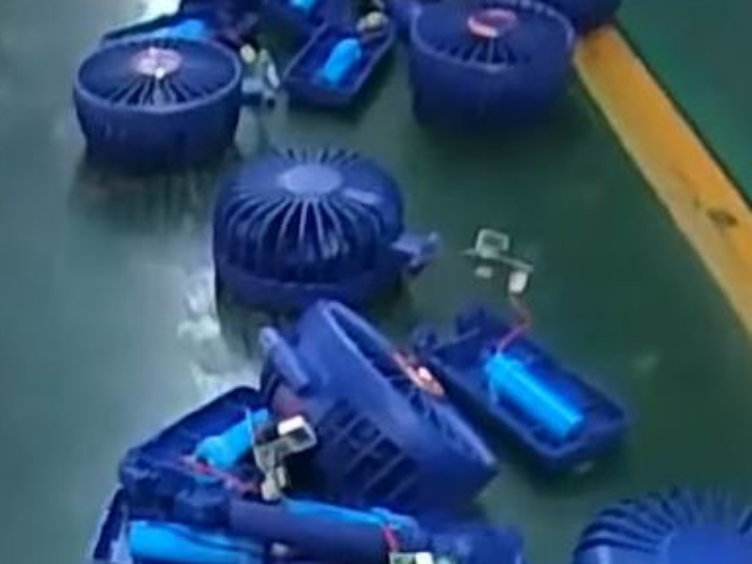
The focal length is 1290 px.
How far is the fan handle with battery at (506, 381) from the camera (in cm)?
52.1
